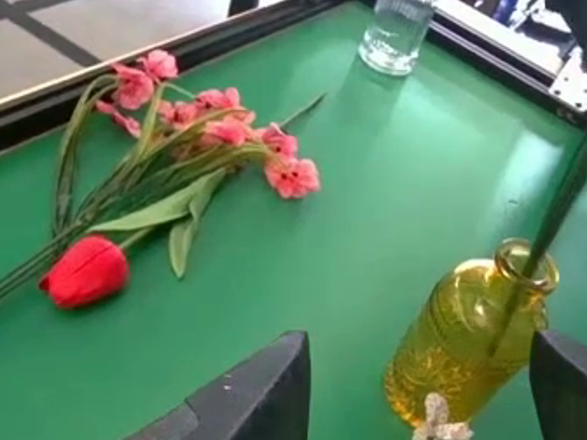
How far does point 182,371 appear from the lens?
32.4cm

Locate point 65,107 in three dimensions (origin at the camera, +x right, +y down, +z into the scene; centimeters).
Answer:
(-16.4, -8.1, 44.4)

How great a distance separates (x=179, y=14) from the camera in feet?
7.60

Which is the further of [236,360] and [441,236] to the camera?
[441,236]

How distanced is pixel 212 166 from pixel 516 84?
0.45 m

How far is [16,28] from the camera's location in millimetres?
1985

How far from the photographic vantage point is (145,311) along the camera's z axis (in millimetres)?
347

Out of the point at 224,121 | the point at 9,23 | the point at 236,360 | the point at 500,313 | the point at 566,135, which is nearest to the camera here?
the point at 500,313

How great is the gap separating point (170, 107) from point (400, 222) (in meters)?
0.20

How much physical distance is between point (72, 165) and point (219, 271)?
0.423 ft

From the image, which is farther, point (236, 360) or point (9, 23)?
point (9, 23)

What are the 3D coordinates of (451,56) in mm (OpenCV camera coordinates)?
(201, -206, 708)

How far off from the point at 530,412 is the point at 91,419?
266 millimetres

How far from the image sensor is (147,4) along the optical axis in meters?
2.32

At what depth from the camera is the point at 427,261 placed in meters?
0.43

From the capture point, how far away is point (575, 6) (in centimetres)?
25.1

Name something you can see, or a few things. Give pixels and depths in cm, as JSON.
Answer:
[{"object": "red bud", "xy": [84, 269], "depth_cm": 33.4}]

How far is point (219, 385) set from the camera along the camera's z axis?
0.08m
